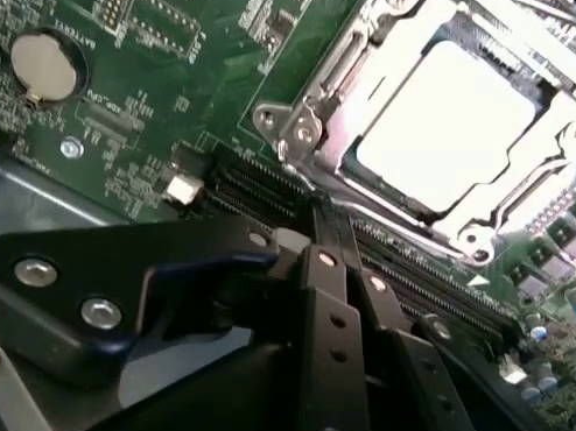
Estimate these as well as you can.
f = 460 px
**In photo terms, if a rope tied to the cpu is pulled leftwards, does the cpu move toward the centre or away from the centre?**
Toward the centre

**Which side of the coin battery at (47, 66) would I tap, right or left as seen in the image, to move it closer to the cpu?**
Left

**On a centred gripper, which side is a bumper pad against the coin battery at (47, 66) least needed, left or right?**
Right

